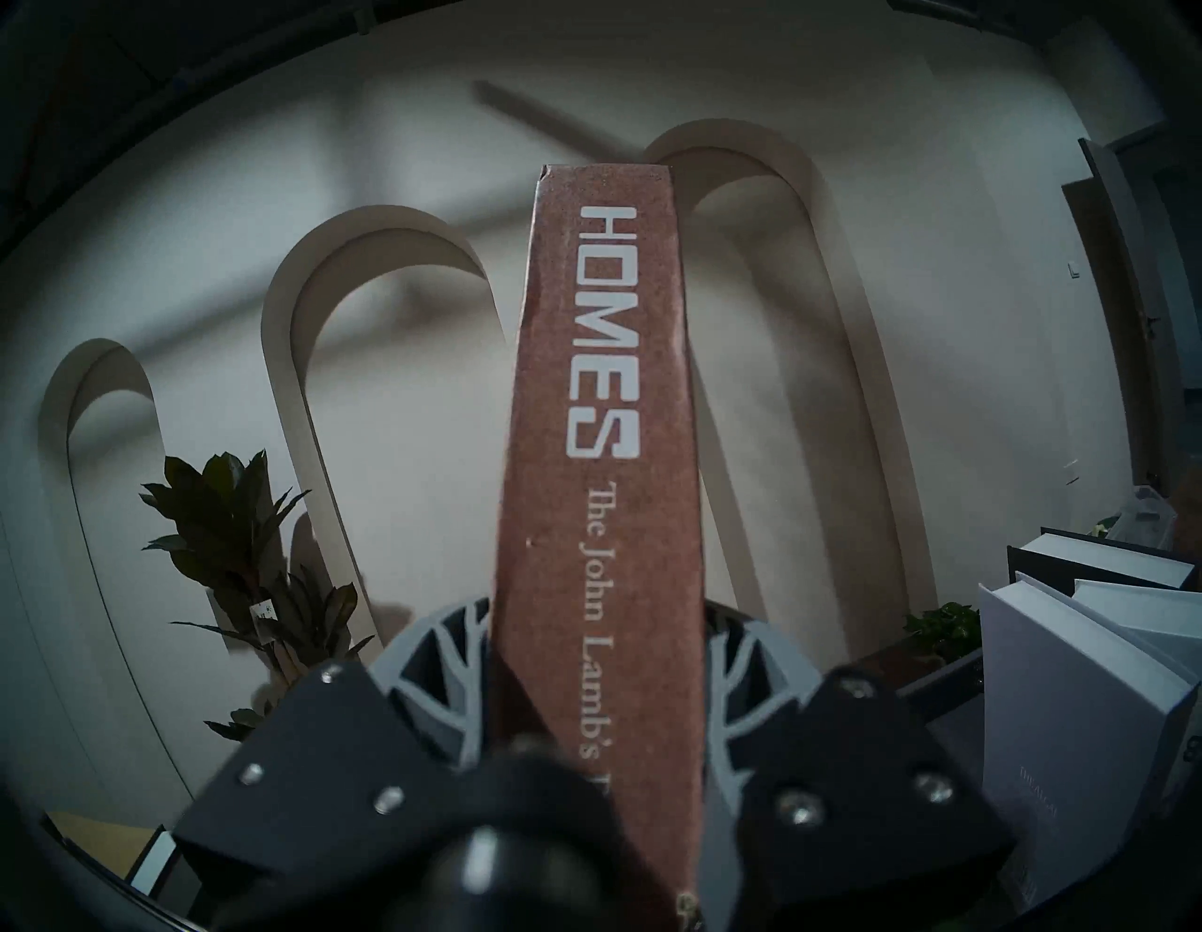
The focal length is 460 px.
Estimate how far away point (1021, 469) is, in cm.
160.5
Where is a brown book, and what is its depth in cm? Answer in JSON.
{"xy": [598, 629], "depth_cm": 9.6}
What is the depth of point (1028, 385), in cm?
159.7
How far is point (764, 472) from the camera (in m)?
1.74
